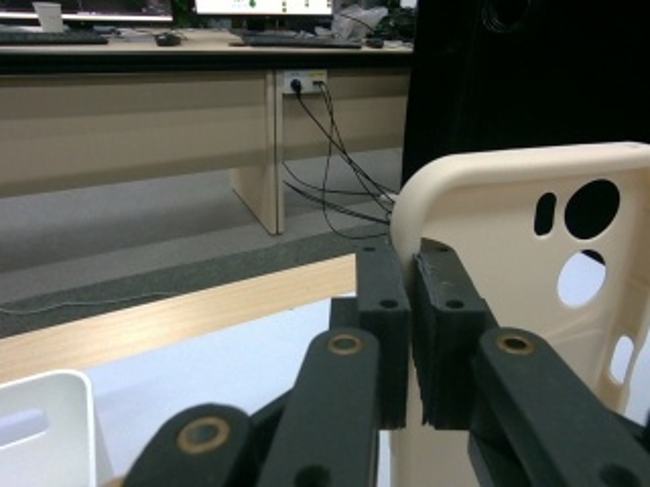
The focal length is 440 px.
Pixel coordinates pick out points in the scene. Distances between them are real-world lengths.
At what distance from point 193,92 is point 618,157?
1.53 m

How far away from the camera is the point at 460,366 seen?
0.07 metres

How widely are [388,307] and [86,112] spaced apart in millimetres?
1567

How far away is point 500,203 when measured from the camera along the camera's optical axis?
0.14 metres

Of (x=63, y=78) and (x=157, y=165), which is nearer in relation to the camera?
(x=63, y=78)

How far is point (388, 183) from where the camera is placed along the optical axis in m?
2.25

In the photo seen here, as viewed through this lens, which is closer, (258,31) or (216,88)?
(216,88)

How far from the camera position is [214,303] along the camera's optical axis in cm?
50.0

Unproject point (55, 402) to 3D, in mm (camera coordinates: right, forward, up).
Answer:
(-153, 264, -91)

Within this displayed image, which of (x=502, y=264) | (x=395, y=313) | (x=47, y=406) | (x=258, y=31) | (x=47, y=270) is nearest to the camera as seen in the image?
(x=395, y=313)

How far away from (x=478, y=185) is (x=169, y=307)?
0.43m

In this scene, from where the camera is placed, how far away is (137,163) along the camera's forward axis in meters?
1.54

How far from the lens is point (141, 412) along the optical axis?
1.145 ft

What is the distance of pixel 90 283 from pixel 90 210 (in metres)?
0.62

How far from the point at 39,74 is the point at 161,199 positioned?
1.29 m

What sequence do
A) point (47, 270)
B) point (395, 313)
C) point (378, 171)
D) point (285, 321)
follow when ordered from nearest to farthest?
point (395, 313), point (285, 321), point (47, 270), point (378, 171)

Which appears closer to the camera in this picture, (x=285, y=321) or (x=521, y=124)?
(x=285, y=321)

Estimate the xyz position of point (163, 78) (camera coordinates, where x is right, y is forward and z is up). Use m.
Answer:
(-0.508, 1.442, 0.526)

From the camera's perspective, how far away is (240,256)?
1.75 m

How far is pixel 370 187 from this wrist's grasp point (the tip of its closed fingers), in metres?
2.21

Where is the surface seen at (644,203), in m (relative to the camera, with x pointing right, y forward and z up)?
(0.133, 0.170, 0.016)

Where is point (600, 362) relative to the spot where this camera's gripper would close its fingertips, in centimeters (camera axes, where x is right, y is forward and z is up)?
(11.1, 8.5, -4.9)

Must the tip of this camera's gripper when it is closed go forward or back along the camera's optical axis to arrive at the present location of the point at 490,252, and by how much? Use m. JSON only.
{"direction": "forward", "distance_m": 0.040}

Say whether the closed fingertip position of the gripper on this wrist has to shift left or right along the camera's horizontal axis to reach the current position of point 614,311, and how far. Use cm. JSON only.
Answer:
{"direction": "right", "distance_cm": 11.3}

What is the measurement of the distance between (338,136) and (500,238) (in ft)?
5.60

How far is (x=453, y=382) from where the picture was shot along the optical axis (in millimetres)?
76

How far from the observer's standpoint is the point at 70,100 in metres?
1.37
